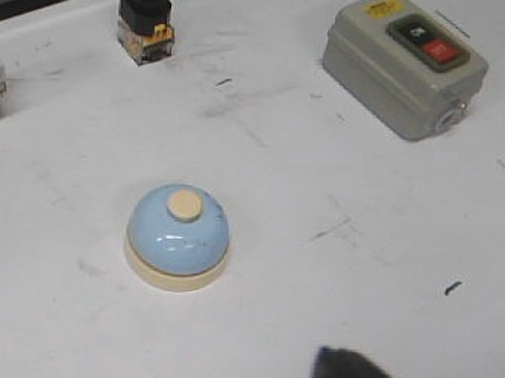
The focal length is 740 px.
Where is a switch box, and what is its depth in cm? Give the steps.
Position in the image: (390, 52)
Edge pixels: (340, 11), (463, 114)
Apparent size = √((463 - 340)² + (114 - 11)²) = 160 px
Actual size ≈ 11.0 cm
Depth = focal length · actual size / apparent size = 740 · 11.0 / 160 = 50.9 cm
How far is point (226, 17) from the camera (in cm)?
58.4
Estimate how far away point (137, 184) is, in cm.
47.5
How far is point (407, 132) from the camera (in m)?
0.512
